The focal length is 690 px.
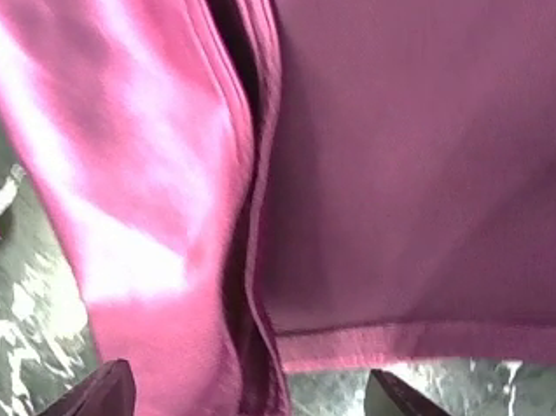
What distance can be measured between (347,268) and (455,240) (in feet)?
0.085

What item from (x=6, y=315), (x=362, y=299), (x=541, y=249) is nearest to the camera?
(x=541, y=249)

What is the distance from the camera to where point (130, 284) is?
17.1cm

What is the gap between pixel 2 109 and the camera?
165 mm

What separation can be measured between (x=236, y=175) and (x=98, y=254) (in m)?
0.047

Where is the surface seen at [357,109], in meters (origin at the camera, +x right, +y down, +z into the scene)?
(0.015, -0.019, 0.138)

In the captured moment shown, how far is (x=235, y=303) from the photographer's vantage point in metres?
0.161

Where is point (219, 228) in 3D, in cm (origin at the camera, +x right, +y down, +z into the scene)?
(-1.3, 0.5, 15.4)

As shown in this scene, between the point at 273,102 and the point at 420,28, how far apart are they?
0.033 m

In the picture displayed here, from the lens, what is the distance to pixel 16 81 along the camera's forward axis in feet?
0.520

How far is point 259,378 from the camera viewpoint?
169mm

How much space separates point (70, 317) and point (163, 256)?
0.068 m

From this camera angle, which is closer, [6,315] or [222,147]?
[222,147]

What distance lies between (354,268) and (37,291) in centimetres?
11.5

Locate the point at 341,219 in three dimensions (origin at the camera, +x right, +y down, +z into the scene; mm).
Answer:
(14, 3, 150)

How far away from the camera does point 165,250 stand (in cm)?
16.3

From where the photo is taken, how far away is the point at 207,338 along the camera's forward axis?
0.541 feet

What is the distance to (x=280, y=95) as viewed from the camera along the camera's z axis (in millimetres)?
143

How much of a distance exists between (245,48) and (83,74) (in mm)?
38

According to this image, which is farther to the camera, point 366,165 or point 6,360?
point 6,360

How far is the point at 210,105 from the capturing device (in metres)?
0.145

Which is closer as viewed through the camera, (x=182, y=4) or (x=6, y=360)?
(x=182, y=4)

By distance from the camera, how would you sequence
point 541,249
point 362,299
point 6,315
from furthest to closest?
point 6,315
point 362,299
point 541,249
